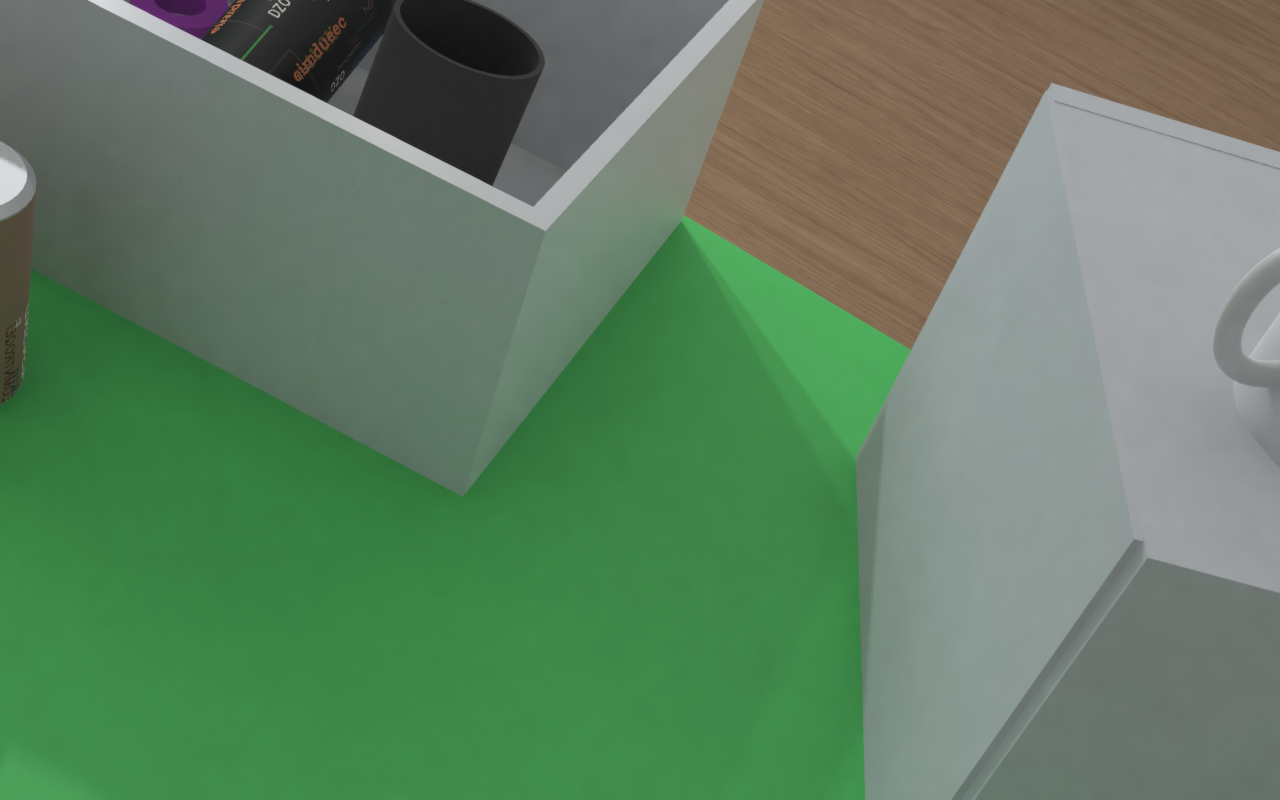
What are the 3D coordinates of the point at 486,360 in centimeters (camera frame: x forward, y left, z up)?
(79.7, 7.1, 1.8)

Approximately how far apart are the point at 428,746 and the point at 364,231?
9.16 inches

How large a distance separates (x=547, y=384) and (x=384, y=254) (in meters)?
0.161

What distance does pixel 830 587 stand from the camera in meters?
0.879

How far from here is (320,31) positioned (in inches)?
37.00

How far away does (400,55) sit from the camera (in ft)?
2.802

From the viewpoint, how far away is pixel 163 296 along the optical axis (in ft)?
2.811

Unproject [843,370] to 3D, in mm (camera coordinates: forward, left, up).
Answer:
(1014, -120, 17)

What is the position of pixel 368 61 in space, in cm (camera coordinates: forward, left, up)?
(109.0, 17.2, 21.5)

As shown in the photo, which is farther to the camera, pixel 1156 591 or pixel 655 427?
pixel 655 427

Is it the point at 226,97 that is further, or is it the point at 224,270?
the point at 224,270

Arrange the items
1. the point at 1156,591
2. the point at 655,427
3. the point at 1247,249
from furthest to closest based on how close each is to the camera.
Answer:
the point at 655,427
the point at 1247,249
the point at 1156,591

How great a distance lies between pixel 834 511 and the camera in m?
0.922

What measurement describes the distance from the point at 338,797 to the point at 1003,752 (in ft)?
0.886

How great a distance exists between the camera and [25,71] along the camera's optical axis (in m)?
0.810

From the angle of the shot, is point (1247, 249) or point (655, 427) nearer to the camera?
point (1247, 249)

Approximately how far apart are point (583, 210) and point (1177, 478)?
0.307 metres

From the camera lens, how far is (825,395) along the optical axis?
0.992 m

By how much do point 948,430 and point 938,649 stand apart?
0.380 ft

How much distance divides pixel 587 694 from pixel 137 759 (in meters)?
0.201

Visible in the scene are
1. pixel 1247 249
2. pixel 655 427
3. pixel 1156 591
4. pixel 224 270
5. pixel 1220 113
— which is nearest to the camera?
pixel 1156 591

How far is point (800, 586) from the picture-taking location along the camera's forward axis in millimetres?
873

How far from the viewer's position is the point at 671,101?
865 millimetres
